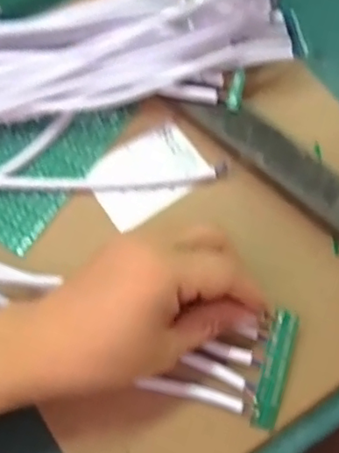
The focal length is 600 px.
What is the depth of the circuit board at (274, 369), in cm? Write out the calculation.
Endpoints: (287, 309), (259, 428)
Physical size ≈ 6.7 cm
Apparent size = √((287 − 259)² + (428 − 309)²) = 122 px
Depth = focal length × physical size ÷ apparent size = 600 × 6.7 ÷ 122 = 33.0 cm
